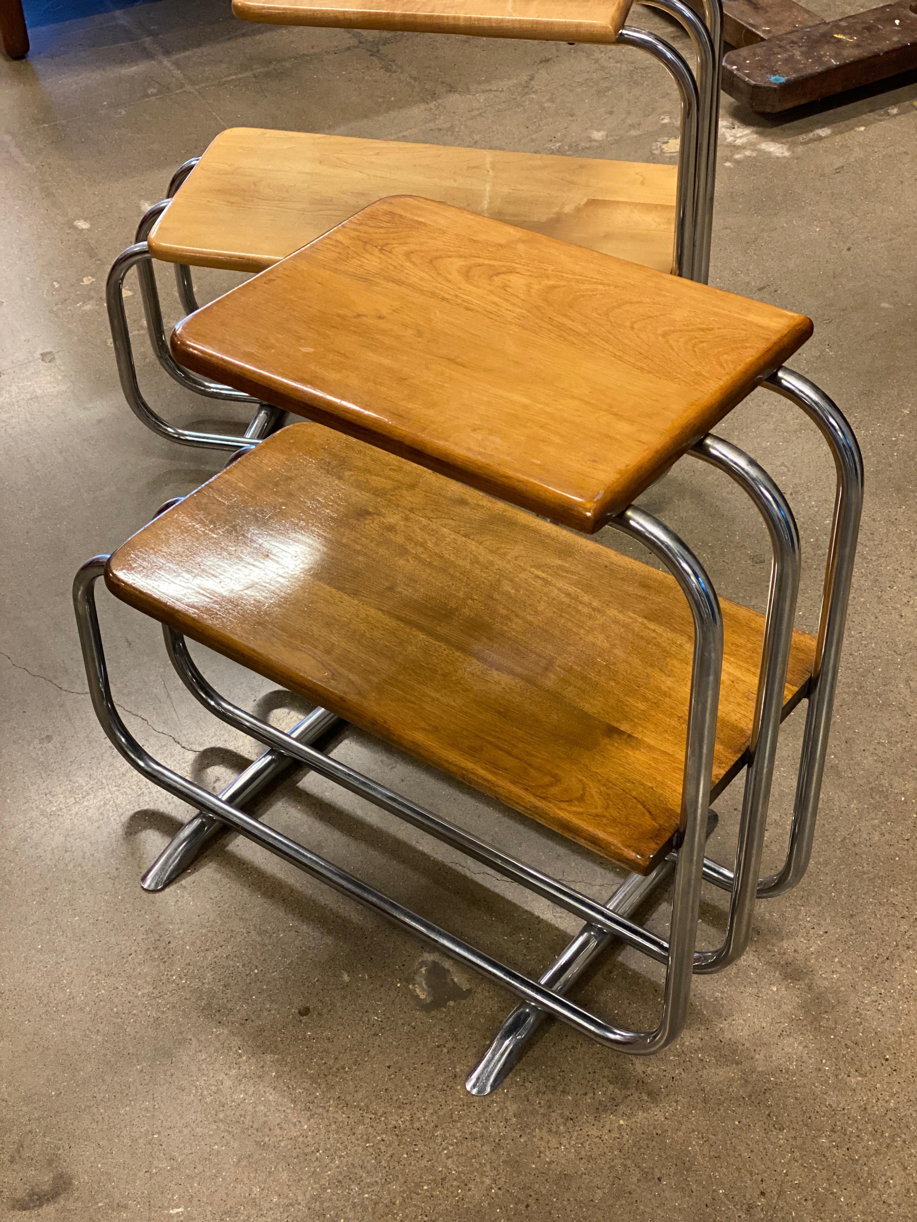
The range from the camera to pixel <22, 542> is 2.15 metres.
From the wooden plank at <454, 631> to pixel <507, 750> it is 0.13 metres.
In camera coordinates, the wooden plank at <454, 631> has a depth of 1.54 metres.
The distance between the lens and the tubular steel foot at <565, 976> is 1.66 metres.
The depth offset of pixel <353, 942> relative to pixel <507, 750> is 0.28 metres.
The camera is separated from pixel <526, 707> by 1.48 metres.
The distance of the tubular steel foot at <565, 976> from pixel <22, 542> is about 0.85 metres.
